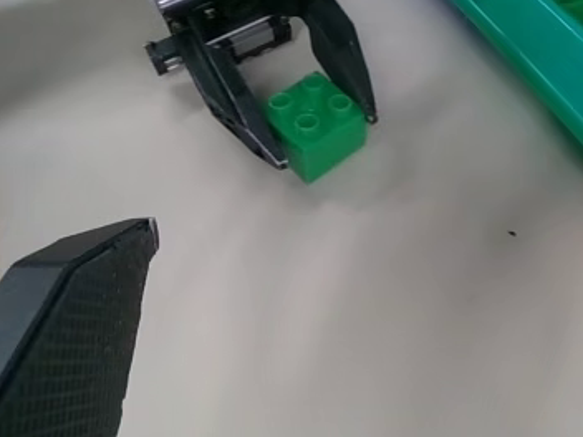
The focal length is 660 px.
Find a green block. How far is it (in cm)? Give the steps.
Location: (315, 121)
Opposite edges: (294, 82), (340, 163)
Span in pixels = sqrt((340 - 294)**2 + (163 - 82)**2) = 93 px
Physical span ~ 3.7 cm
Depth = focal length * physical span / span in pixels = 660 * 3.7 / 93 = 26.3 cm
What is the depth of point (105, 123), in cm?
29.0
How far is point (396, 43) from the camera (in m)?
0.33
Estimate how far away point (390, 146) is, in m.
0.28
